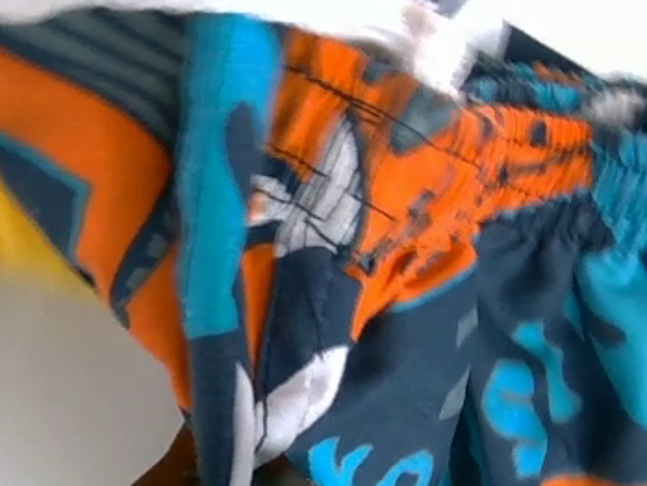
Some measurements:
> Give me the depth of the point at column 243, row 427. Tell me briefly.
Looking through the camera, the point at column 243, row 427 is about 9.5 cm away.
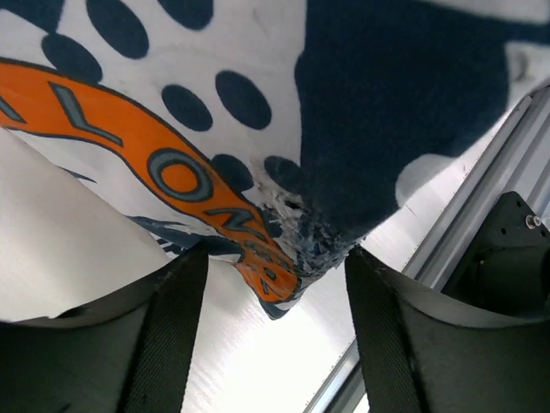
> Give me the depth of the point at column 449, row 341. Tell me briefly.
Looking through the camera, the point at column 449, row 341 is about 5.9 cm away.
